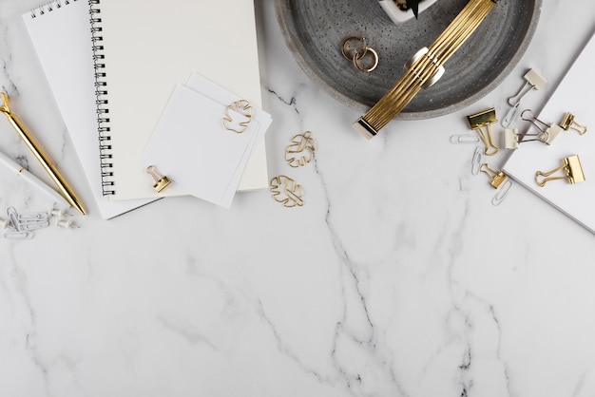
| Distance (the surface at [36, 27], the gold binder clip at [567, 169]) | 51.9 cm |
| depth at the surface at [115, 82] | 77.7 cm |
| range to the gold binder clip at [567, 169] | 79.6 cm |
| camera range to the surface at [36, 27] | 78.3 cm |
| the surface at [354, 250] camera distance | 81.7 cm |
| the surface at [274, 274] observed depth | 81.6 cm |
